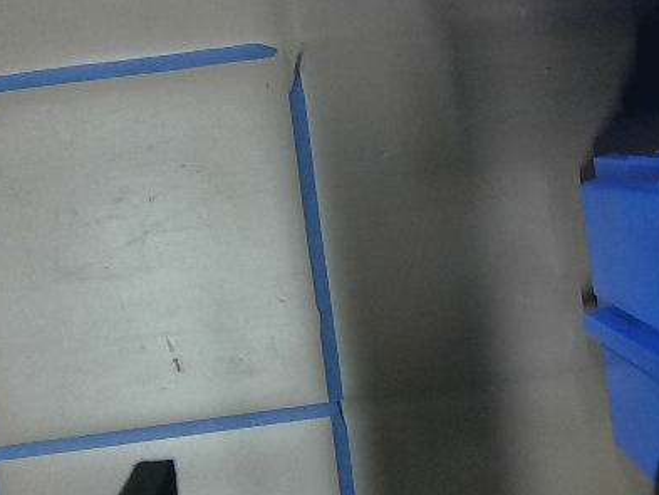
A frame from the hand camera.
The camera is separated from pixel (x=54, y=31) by 48.1 centimetres.
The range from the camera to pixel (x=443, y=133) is 49.5 centimetres.
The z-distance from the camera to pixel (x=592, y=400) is 52.7 centimetres.
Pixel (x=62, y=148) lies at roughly 49.4 centimetres from the camera.
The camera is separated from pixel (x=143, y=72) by 48.6 centimetres.
